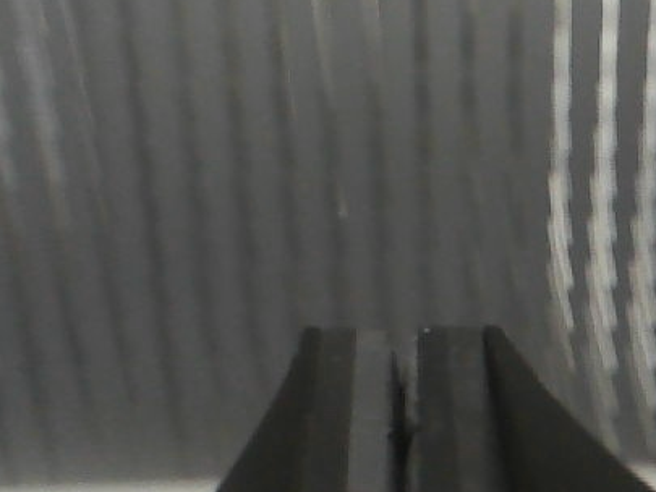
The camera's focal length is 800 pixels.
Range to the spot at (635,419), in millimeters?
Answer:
308
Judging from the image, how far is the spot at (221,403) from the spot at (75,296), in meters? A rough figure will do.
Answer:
0.07
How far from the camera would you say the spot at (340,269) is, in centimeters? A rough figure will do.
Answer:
30
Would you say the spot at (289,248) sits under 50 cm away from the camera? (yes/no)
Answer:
yes
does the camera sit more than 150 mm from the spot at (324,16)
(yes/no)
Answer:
yes
